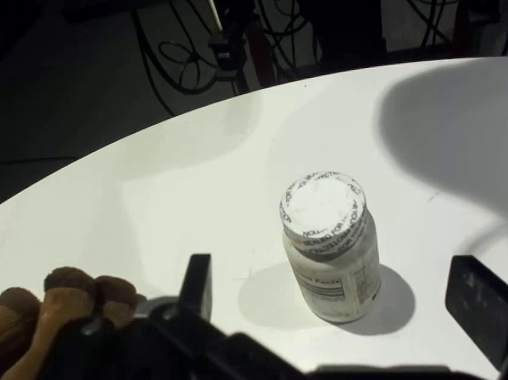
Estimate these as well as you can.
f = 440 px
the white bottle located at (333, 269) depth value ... 21 cm
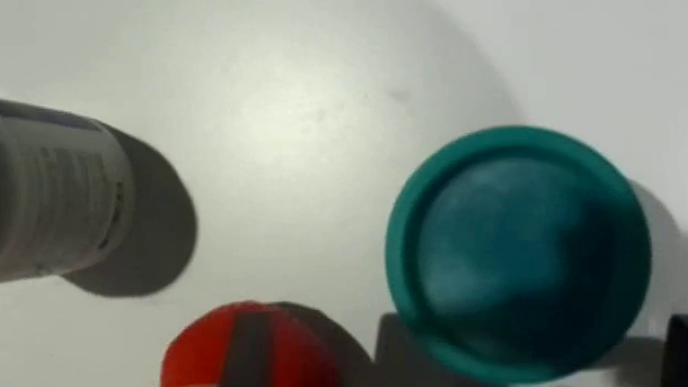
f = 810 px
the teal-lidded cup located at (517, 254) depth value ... 16 cm
